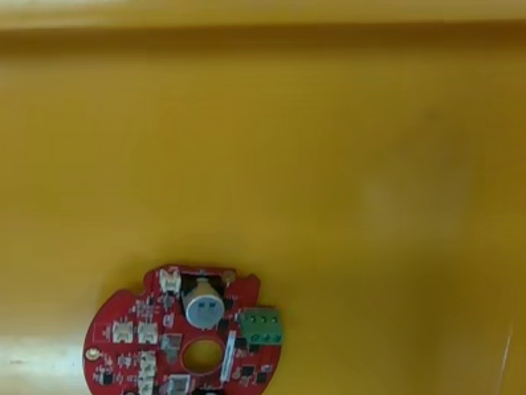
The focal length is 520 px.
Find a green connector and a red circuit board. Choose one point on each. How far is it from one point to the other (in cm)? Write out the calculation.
Green connector: pixel (260, 326), depth ≈ 22.8 cm
Red circuit board: pixel (145, 347), depth ≈ 23.0 cm
Gap in the image plane ≈ 5.2 cm
Depth gap = 23.0 − 22.8 = 0.2 cm
Total distance = √(gap in the image plane² + depth gap²) = √(5.2² + 0.2²) = 5.2 cm
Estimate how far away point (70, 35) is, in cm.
19.8
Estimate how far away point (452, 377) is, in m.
0.255
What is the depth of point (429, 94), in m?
0.207
